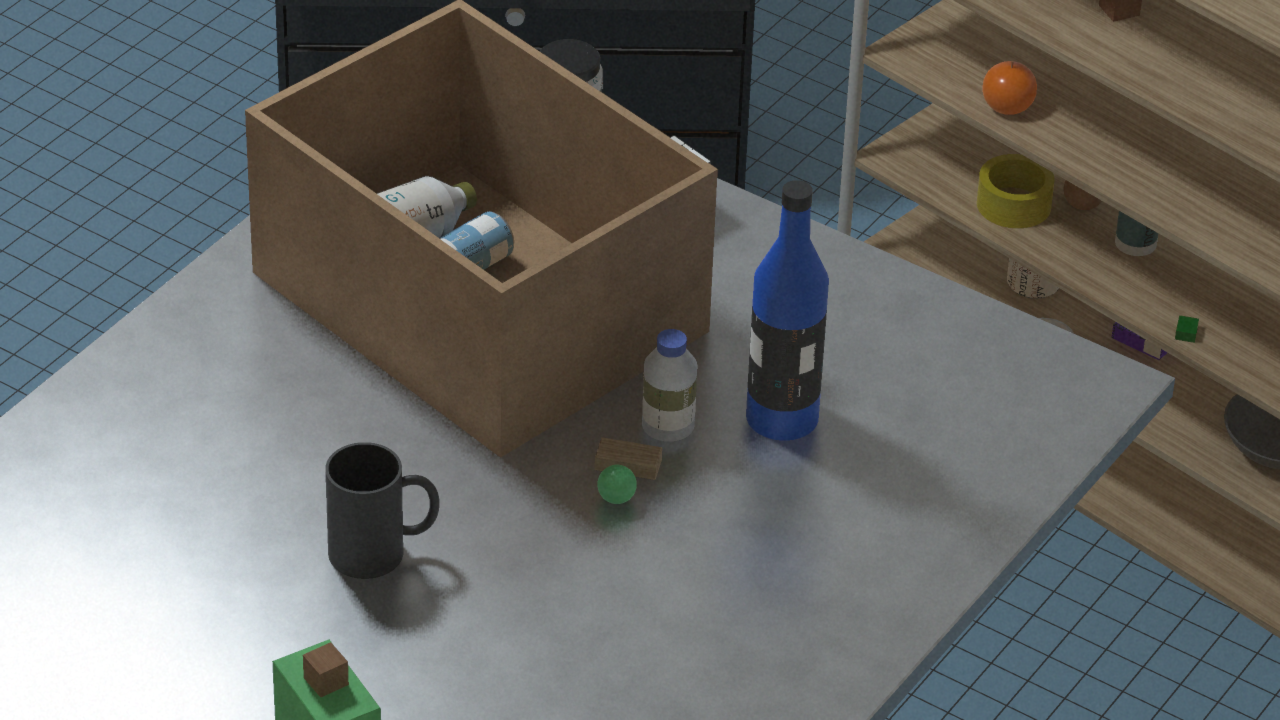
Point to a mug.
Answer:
(369,509)

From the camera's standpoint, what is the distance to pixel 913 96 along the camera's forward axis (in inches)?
241.70

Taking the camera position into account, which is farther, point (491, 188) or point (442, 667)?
point (491, 188)

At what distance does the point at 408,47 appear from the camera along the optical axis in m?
4.307

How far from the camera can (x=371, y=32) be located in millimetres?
5677

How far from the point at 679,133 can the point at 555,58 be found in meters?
1.431

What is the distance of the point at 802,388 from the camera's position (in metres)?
4.104

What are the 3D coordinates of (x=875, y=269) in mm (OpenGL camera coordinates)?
(256, 99, -4361)

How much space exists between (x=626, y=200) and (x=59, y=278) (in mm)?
1705

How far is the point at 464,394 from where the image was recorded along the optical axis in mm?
4111

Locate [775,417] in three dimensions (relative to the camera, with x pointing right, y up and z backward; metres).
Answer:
(0.140, -0.059, -4.127)

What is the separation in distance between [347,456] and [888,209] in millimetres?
2101

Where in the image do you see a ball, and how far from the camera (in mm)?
(617, 484), 4039 mm

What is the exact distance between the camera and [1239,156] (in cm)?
489.6

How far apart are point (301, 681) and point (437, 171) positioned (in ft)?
2.880

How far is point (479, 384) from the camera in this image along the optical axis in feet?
13.386

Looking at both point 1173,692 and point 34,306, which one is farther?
point 34,306

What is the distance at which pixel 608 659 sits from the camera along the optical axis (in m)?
3.897

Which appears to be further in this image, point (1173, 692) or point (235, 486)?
point (1173, 692)
